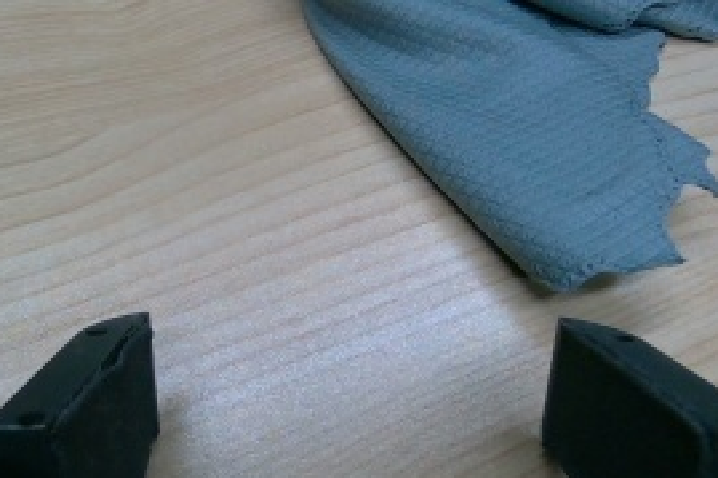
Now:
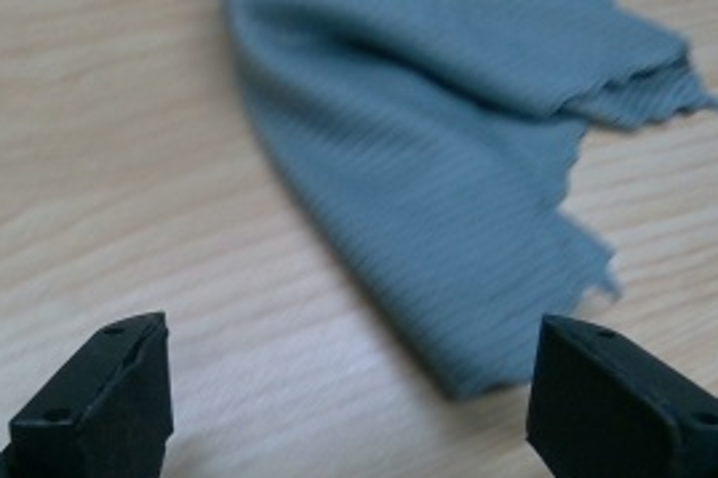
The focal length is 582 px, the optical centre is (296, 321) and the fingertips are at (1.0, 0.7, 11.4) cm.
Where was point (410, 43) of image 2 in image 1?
out of view
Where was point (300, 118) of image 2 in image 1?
[371, 35]
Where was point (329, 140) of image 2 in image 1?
[403, 53]
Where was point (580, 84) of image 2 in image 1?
out of view
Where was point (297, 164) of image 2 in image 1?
[371, 79]
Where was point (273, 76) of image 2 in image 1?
out of view
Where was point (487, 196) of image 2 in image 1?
[573, 98]
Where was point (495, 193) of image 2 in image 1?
[581, 96]
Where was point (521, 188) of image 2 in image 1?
[609, 90]
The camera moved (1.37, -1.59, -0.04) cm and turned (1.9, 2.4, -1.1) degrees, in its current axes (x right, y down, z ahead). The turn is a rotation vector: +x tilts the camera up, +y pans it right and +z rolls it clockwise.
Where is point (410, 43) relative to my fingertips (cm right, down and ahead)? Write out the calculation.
Same point in image 1: out of view, so can't triangulate
Estimated depth: about 16.1 cm
Right of the camera = (x - centre x) * depth / focal length = (410 - 296) * 16.1 / 582 = 3.2 cm
Down from the camera = (y - centre y) * depth / focal length = (43 - 321) * 16.1 / 582 = -7.7 cm
Offset = (right, down, depth) - fingertips = (3.2, -7.7, 16.1) - (1.0, 0.7, 11.4) = (2.2, -8.4, 4.7) cm
Between the fingers? no
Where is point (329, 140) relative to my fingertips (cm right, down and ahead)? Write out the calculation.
Same point in image 1: (403, 53)
Lens distortion: small
Without the rotation = (403, 53) rotated by (-1.9, -2.4, 1.1) degrees = (381, 80)
Disparity in y = 80 - 140 = -60 px
Pixels from centre = 80 - 321 = -241 px
Depth = (focal length * move down - pixels from centre * move ahead) / disparity = (582 * (-1.59) - (-241) * (-0.04)) / (-60) = (-925.38 - 9.64) / (-60) = -935.02 / (-60) = 15.6 cm
Right of the camera = (x - centre x) * depth / focal length = (329 - 296) * 15.6 / 582 = 0.9 cm
Down from the camera = (y - centre y) * depth / focal length = (140 - 321) * 15.6 / 582 = -4.9 cm
Offset = (right, down, depth) - fingertips = (0.9, -4.9, 15.6) - (1.0, 0.7, 11.4) = (-0.1, -5.6, 4.2) cm
Between the fingers? no
